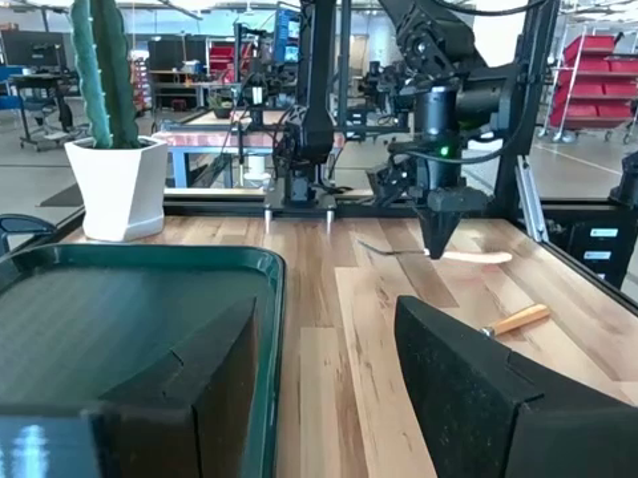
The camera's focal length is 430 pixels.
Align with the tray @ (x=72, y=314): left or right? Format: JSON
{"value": "left"}
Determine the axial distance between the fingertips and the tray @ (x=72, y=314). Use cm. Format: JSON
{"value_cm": 30.7}
